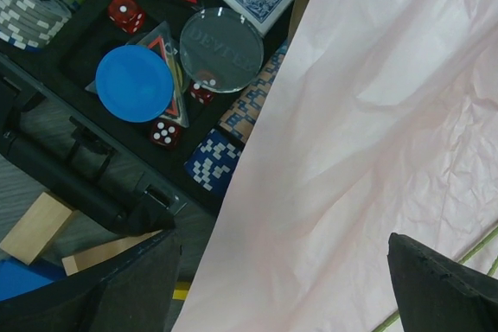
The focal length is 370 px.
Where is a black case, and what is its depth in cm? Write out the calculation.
Pixel: (26, 77)
Edge pixels: (81, 8), (81, 210)
Size in pixels = 210 - 8 = 202 px
Real size ≈ 14.1 cm
Depth = focal length * real size / size in pixels = 370 * 14.1 / 202 = 25.8 cm
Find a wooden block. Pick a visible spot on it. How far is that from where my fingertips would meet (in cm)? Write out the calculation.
Where the fingertips would meet: at (281, 237), depth ≈ 14.9 cm
Wooden block: at (31, 237), depth ≈ 26.9 cm
Ahead = object depth - fingertip depth = 26.9 - 14.9 = 12.0 cm
Right of the fingertips ≈ -18.4 cm
Down from the fingertips ≈ 1.5 cm
Distance = sqrt(ahead^2 + right^2 + down^2) = sqrt(12.0^2 + (-18.4)^2 + 1.5^2) = 22.0 cm
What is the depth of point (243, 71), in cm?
26.0
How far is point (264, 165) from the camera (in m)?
0.197
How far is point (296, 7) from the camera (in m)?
0.252
